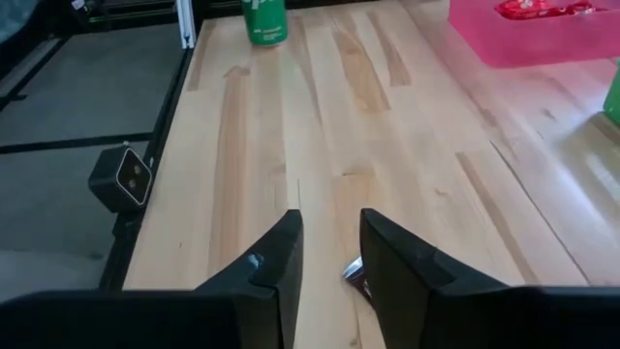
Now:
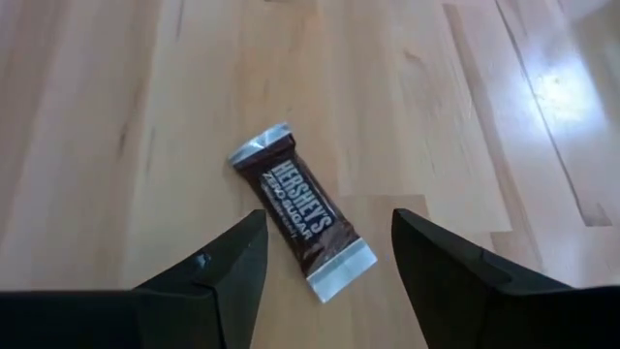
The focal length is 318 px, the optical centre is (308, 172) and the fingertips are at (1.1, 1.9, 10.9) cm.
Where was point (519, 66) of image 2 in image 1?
[524, 192]
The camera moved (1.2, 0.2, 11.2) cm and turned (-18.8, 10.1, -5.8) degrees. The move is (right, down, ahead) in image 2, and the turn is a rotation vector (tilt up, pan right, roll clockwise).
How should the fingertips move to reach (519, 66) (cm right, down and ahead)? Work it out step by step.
In image 1: (524, 192)
Lens distortion: small
Corrected for the turn = (524, 192) rotated by (18.8, -10.1, 5.8) degrees = (456, 107)
Parallax in x = 456 - 519 = -63 px
Pixels from centre = 456 - 308 = 148 px
Depth = (focal length * move right - pixels from centre * move ahead) / parallax = (318 * 1.2 - 148 * 11.2) / (-63) = (381.6 - 1657.6) / (-63) = -1276 / (-63) = 20.3 cm
Right of the camera ~ 13.7 cm
Down from the camera ~ -6.9 cm
From the fingertips = (right, down, depth) - fingertips = (13.7, -6.9, 20.3) - (1.1, 1.9, 10.9) = (12.6, -8.8, 9.4) cm
Between the fingers? no
